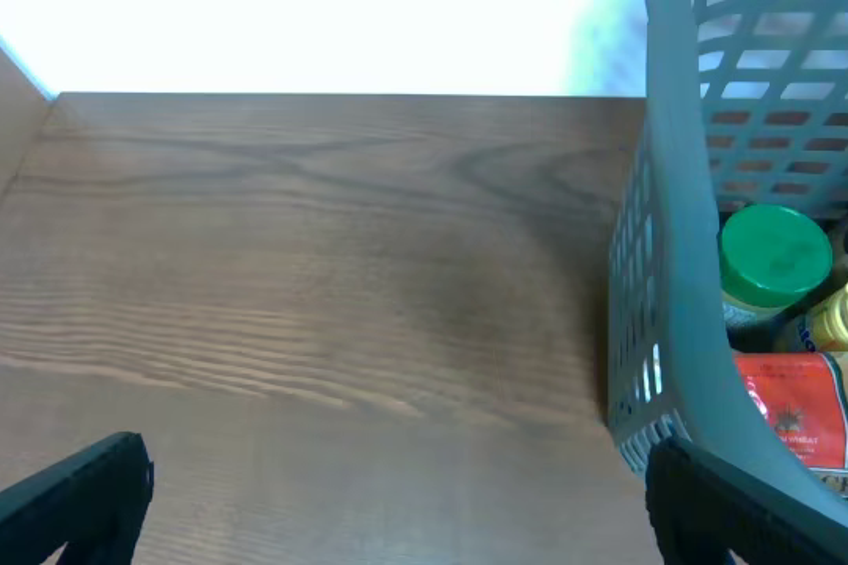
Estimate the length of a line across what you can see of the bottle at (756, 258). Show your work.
Actual size: about 6.4 cm
Endpoints: (727, 221), (790, 303)
Size in pixels = sqrt((790 - 727)^2 + (303 - 221)^2) = 103 px
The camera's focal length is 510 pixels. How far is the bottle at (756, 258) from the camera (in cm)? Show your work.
Distance = focal length * actual size / size in pixels = 510 * 6.4 / 103 = 31.7 cm
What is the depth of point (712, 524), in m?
0.075
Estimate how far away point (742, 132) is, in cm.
34.5
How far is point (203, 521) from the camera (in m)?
0.410
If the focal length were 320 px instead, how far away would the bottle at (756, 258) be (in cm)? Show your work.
Distance = focal length * actual size / size in pixels = 320 * 6.4 / 103 = 19.9 cm
